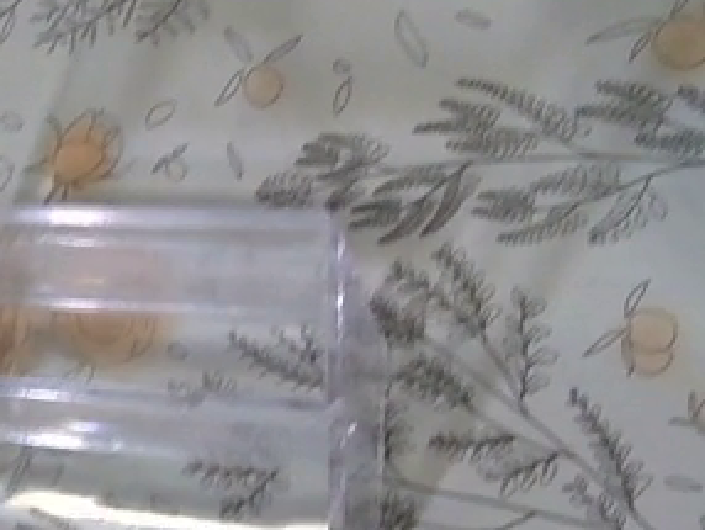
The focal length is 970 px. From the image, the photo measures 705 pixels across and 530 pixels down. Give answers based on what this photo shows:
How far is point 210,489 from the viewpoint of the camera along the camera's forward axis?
0.730 feet

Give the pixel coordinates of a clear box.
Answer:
(114, 375)

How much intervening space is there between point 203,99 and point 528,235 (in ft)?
0.26

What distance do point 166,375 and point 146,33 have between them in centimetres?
8.3

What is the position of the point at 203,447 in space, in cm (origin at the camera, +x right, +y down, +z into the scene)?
(-3.5, 4.2, 22.3)

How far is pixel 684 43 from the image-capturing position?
212mm

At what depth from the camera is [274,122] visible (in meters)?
0.22

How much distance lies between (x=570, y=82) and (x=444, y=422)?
0.08 m

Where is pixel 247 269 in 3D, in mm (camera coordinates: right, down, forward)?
(-25, 1, 223)

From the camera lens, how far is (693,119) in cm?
21.1

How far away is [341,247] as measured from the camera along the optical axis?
0.723 ft

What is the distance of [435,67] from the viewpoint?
218 mm

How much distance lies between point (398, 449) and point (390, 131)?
0.07 meters

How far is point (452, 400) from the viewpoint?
217 mm

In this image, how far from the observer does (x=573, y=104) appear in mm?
214
